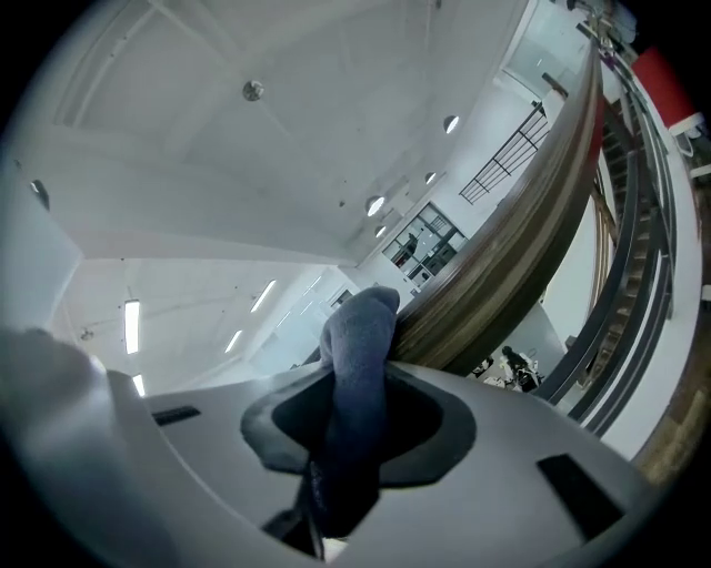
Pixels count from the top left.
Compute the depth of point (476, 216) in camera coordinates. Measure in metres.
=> 7.013 m
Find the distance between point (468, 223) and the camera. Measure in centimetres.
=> 721.4 cm
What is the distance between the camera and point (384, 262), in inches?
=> 326.1 in
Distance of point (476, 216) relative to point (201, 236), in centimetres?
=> 975.0 cm
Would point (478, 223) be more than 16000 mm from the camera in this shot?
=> nope
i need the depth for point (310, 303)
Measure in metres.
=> 5.629 m
